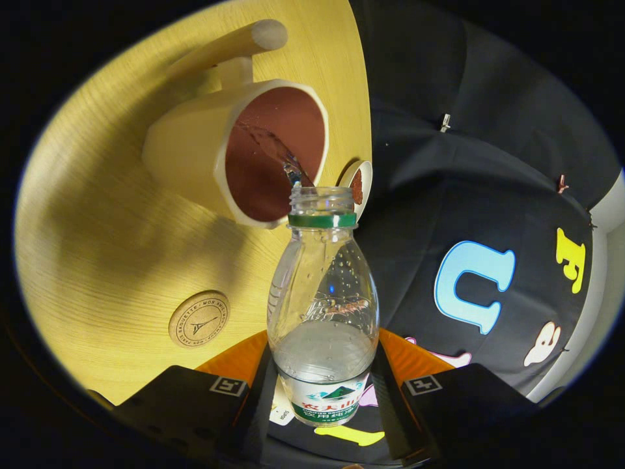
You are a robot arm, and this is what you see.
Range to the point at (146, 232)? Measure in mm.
The camera is 135 millimetres from the point at (146, 232).
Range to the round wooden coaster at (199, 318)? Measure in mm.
The camera is 215 millimetres from the round wooden coaster at (199, 318).
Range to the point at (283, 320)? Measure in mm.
The camera is 95 millimetres from the point at (283, 320).
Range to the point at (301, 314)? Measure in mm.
The camera is 92 millimetres from the point at (301, 314).
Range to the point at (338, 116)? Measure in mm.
The camera is 362 millimetres from the point at (338, 116).
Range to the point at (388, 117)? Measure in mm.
The camera is 793 millimetres from the point at (388, 117).
